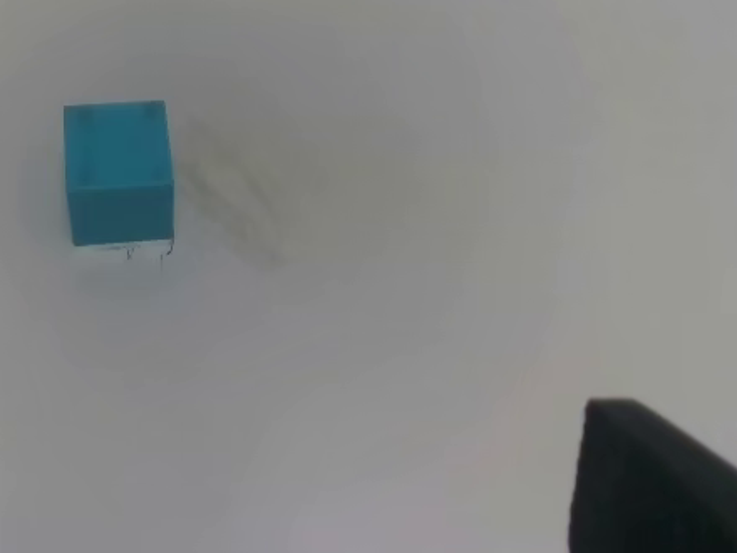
Q1. Say the depth of the sky blue cube at x=118, y=144. Use millimeters. Return JSON.
A1. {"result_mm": 370}

Q2. How broad is the sky blue cube at x=118, y=144, in millimeters? Return JSON.
A2. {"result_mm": 38}

